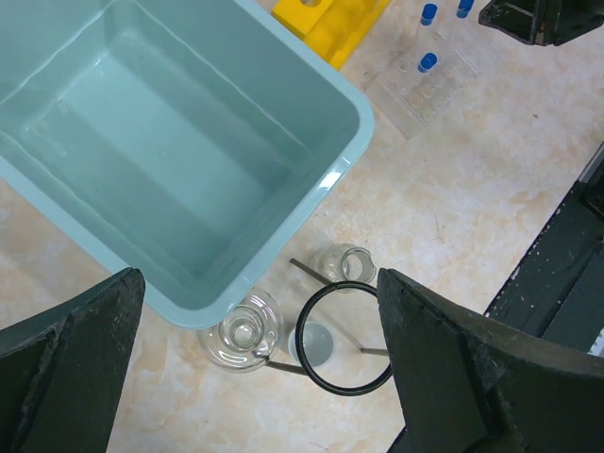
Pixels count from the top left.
The pale teal plastic bin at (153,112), the yellow holed rack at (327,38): which is nearer to the fingertips? Answer in a sentence.
If you compare the pale teal plastic bin and the yellow holed rack, the one nearest the gripper jaws is the pale teal plastic bin.
Distance from the jaw tips to the blue cap at (427,61) along the approach axis (inches)? Answer in a sentence.
Along where the gripper points, the separation between its tips and the blue cap at (427,61) is 14.5 inches.
How far should you strafe to line up with the blue cap at (427,61) (inches)? Answer in a sentence.
The arm's lateral step to align the jaws with the blue cap at (427,61) is 7.7 inches to the right.
